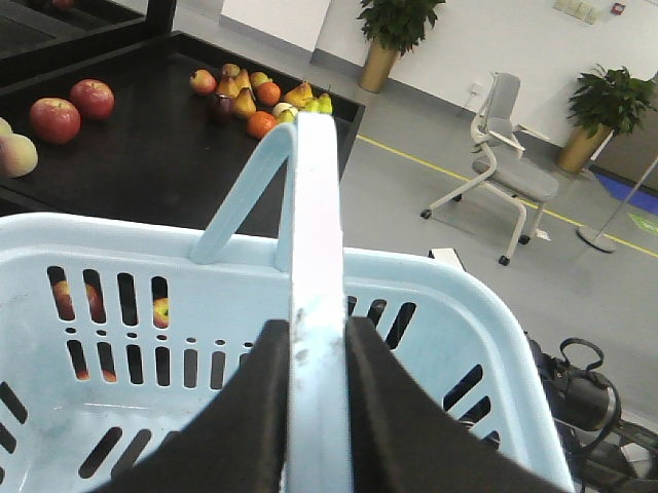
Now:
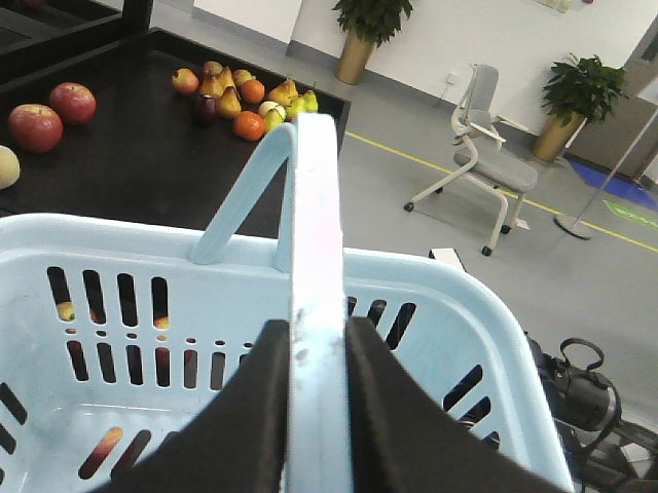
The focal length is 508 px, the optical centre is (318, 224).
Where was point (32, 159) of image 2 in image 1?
[49, 150]
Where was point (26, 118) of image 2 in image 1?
[46, 111]
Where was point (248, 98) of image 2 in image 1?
[264, 99]
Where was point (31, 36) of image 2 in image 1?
[58, 36]
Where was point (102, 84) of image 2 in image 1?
[123, 83]
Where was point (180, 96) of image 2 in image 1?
[197, 95]
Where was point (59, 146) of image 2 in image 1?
[76, 138]
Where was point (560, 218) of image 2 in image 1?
[583, 230]
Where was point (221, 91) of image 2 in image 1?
[237, 92]
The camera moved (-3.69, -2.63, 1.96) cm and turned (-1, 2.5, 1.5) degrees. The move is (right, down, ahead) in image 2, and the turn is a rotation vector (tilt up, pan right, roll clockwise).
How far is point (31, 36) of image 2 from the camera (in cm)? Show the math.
Match in image 1: (58, 36)
Lens distortion: small
Without the rotation = (58, 36) rotated by (1, -2.5, -1.5) degrees = (22, 29)
Parallax in x = 22 - 31 = -9 px, too small to triangulate
Estimated depth ≈ 147.5 cm
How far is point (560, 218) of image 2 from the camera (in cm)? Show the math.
Match in image 1: (583, 230)
Lens distortion: small
Without the rotation = (583, 230) rotated by (1, -2.5, -1.5) degrees = (555, 215)
Parallax in x = 555 - 560 = -5 px, too small to triangulate
Estimated depth ≈ 414.5 cm
